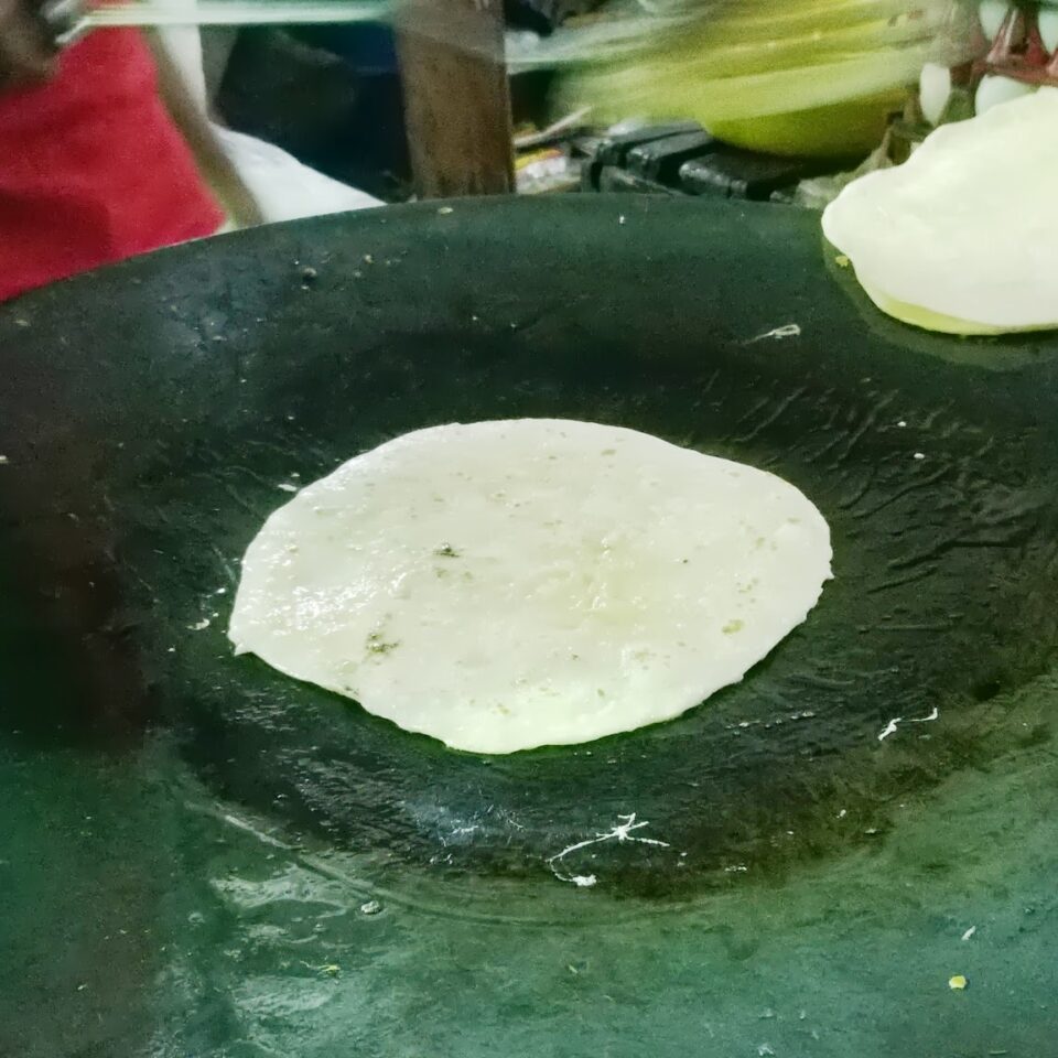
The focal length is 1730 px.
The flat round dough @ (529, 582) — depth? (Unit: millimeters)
568 mm.
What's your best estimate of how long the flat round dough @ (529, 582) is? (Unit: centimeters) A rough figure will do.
19 cm.
